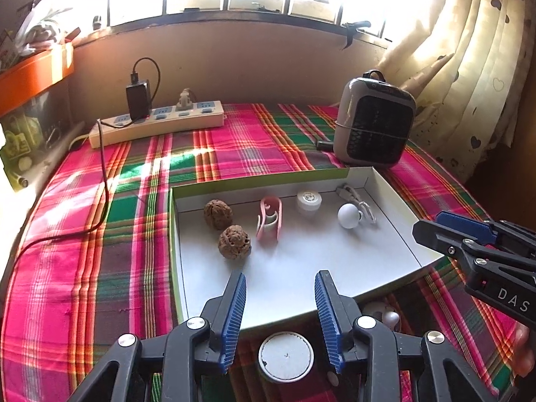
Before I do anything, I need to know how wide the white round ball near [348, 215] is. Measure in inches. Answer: 1.0 inches
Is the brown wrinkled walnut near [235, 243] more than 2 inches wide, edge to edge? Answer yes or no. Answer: no
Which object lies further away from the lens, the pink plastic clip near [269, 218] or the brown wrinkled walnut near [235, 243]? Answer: the pink plastic clip
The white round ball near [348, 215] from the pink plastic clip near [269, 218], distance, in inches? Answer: 3.2 inches
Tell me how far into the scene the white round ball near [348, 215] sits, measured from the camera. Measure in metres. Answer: 0.238 metres
